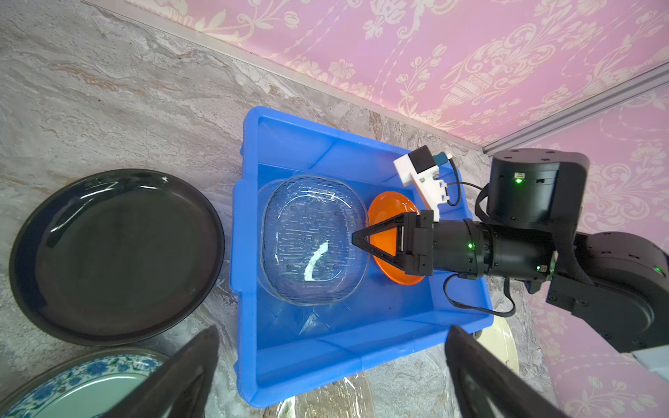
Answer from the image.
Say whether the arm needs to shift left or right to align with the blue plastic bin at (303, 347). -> left
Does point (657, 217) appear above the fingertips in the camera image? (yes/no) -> yes
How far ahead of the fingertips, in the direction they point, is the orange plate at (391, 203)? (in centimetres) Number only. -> 30.5
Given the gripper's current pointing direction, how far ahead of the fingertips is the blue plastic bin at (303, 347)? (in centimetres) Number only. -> 10.8
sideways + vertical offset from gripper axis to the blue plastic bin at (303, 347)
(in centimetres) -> left by 3.0 and down by 16.5
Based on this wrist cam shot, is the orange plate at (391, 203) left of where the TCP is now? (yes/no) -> no
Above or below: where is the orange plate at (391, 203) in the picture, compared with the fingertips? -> above
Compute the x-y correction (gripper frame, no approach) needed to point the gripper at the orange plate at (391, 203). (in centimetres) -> right by 10.8 and down by 9.4
